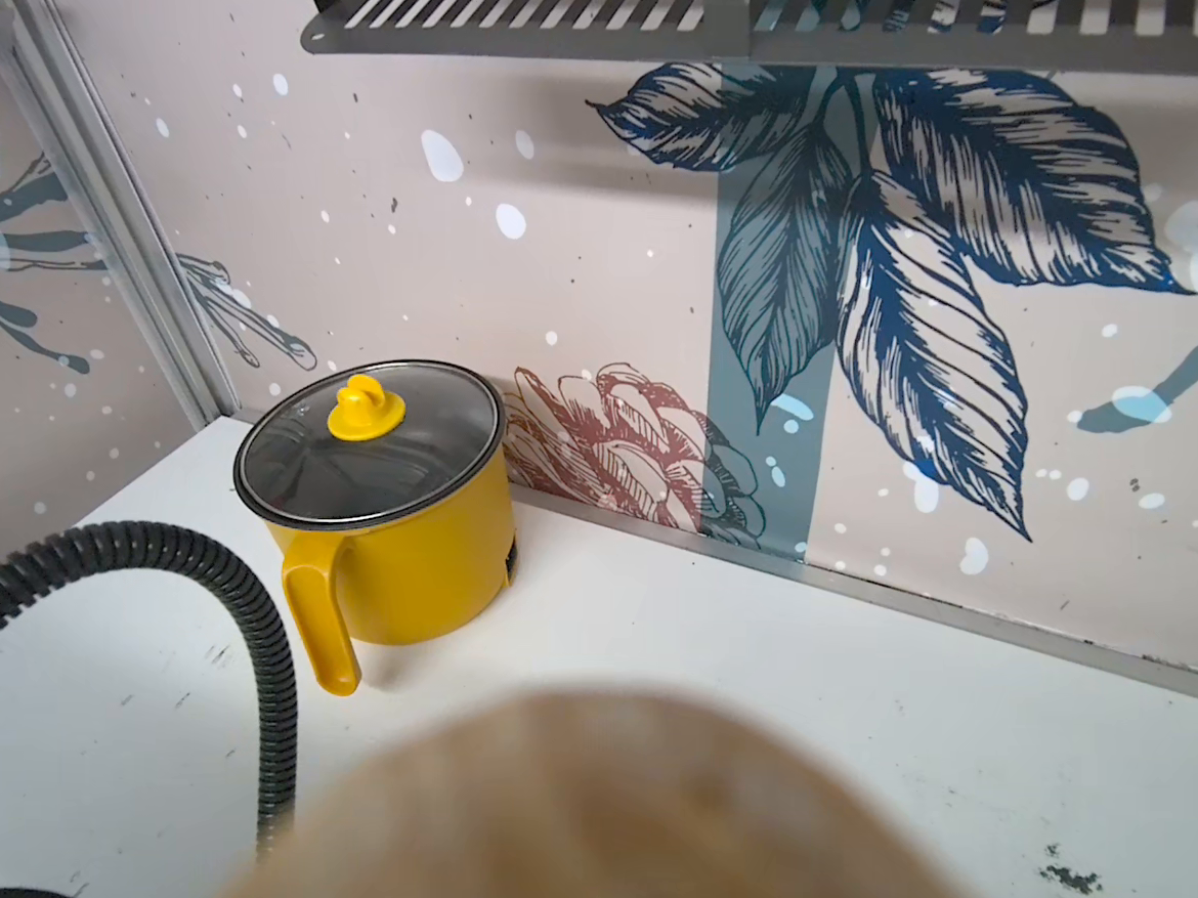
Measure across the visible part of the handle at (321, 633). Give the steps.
Real size ≈ 9.7 cm
Opposite edges: (313, 532), (326, 690)
Size in pixels = √((326 − 313)² + (690 − 532)²) = 159 px
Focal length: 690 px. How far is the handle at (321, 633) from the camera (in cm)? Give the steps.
Distance = focal length × real size / size in pixels = 690 × 9.7 / 159 = 42.1 cm
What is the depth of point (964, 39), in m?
0.210
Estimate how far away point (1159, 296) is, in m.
0.353
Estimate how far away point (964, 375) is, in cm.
41.8
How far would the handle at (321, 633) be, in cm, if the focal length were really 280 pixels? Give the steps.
Distance = focal length × real size / size in pixels = 280 × 9.7 / 159 = 17.1 cm
